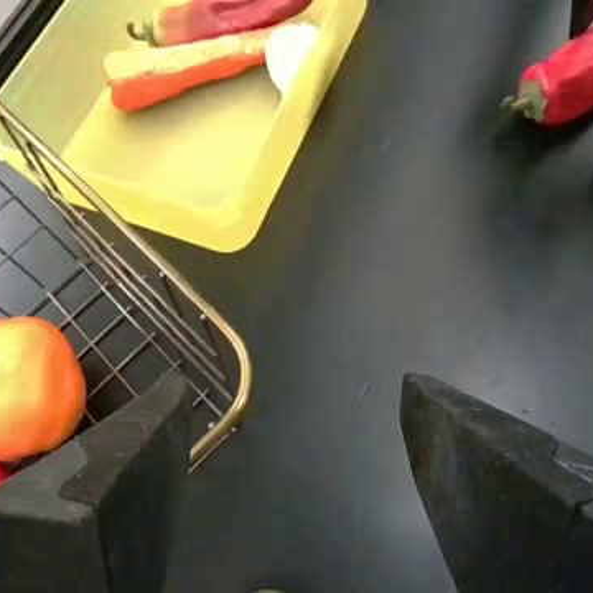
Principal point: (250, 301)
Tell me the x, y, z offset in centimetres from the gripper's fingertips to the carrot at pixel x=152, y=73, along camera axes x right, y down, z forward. (-7.9, -18.1, 26.6)
